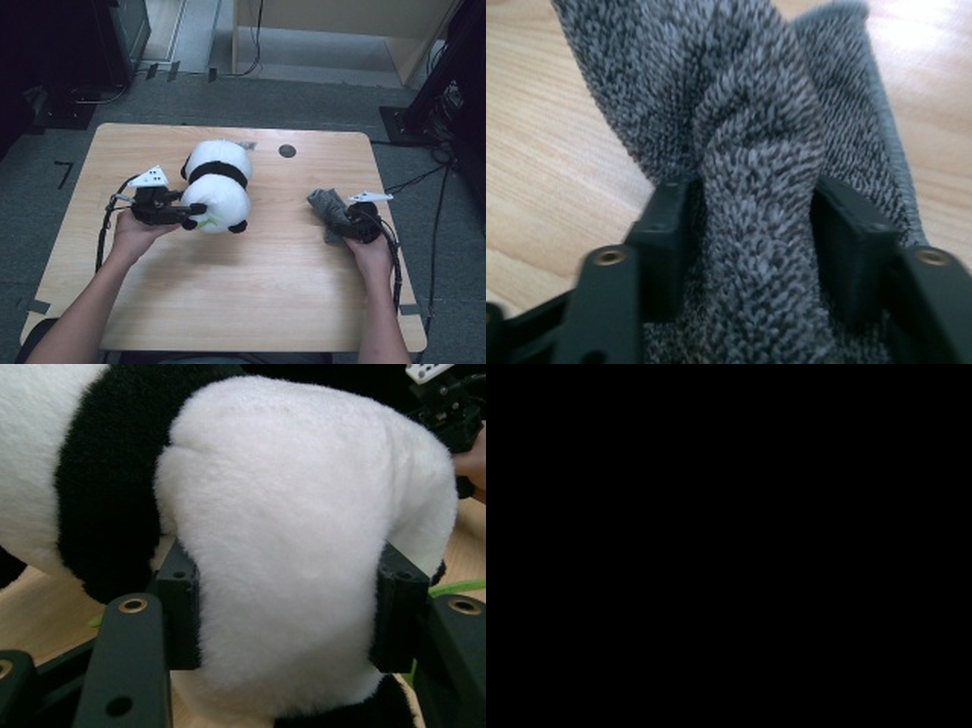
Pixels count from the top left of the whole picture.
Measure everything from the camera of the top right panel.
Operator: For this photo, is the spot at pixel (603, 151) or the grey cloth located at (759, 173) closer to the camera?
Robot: The grey cloth located at (759, 173)
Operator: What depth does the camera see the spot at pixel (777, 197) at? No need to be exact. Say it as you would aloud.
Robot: Seven centimetres
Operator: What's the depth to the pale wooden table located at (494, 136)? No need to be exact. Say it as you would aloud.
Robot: Fourteen centimetres
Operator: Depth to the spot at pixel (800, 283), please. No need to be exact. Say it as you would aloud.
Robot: Seven centimetres
